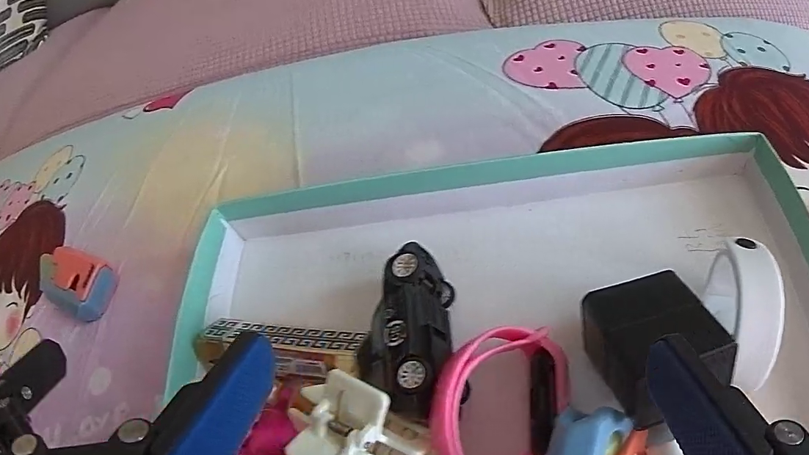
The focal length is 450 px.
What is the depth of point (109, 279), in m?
0.22
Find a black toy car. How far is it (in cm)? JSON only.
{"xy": [405, 350], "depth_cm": 15.3}
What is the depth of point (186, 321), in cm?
17.7
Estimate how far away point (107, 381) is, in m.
0.19
